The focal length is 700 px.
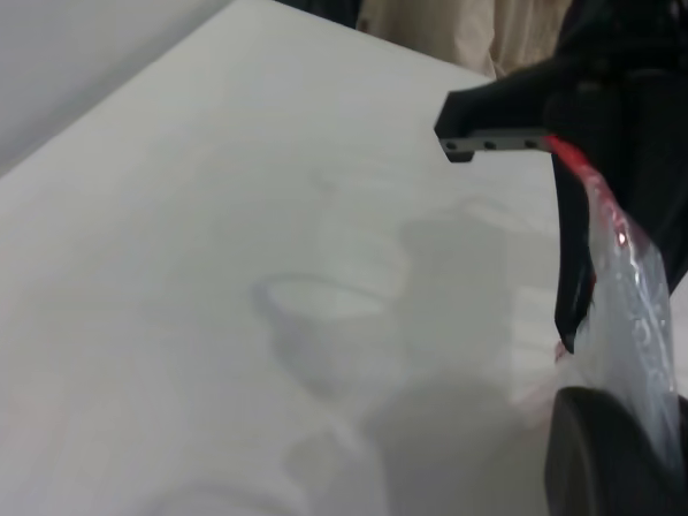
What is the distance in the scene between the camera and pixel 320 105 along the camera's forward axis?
1.846ft

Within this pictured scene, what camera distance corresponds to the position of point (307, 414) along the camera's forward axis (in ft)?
1.009

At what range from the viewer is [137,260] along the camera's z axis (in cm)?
36.1

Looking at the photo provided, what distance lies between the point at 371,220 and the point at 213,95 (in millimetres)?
176

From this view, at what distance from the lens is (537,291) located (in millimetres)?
425

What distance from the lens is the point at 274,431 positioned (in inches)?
11.62

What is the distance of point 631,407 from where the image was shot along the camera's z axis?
11.1 centimetres

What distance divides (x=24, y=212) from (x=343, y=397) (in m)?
0.193

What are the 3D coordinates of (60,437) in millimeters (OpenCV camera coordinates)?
(-106, 67, 266)

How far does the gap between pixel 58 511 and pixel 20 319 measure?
0.100 meters

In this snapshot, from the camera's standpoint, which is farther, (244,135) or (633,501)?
(244,135)

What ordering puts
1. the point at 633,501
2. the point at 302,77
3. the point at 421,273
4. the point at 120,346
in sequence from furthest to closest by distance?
the point at 302,77 > the point at 421,273 > the point at 120,346 > the point at 633,501

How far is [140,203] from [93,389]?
0.143 m

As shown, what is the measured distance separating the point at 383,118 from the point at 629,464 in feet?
1.631

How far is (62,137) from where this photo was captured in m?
0.436

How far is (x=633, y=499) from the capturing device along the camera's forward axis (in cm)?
8.8

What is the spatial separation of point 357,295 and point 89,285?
0.449 ft

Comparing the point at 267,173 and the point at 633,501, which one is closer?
the point at 633,501

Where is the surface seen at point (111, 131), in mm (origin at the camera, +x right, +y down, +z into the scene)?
(-149, -81, 457)

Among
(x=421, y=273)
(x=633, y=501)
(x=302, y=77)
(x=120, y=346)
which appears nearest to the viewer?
(x=633, y=501)

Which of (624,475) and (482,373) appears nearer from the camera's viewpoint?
(624,475)

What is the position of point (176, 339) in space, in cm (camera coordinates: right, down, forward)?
(-7.7, 3.7, 32.3)

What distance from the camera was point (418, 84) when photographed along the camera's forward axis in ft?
2.124
